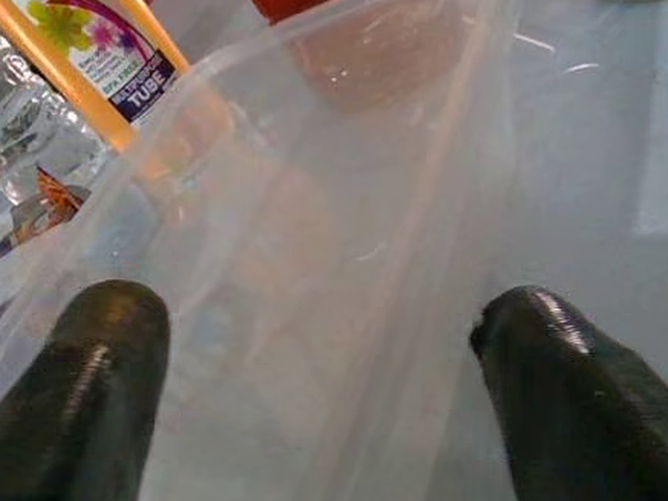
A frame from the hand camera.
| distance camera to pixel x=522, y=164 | 6.2 in. |
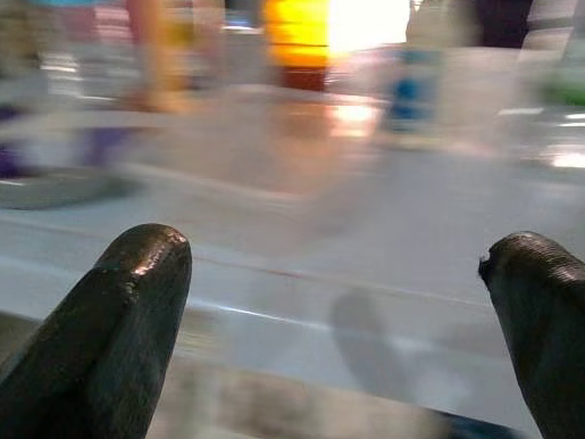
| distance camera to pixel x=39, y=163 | 10.8 in. |
